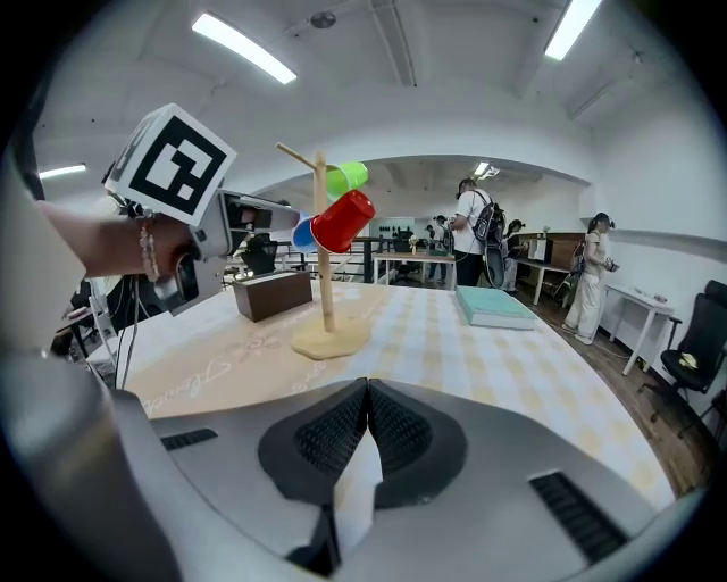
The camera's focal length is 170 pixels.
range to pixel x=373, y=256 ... 2618 mm
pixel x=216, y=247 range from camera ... 109 mm
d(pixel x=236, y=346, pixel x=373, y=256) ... 2457 mm
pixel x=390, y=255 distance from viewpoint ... 2501 mm
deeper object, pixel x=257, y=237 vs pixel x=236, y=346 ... pixel x=257, y=237
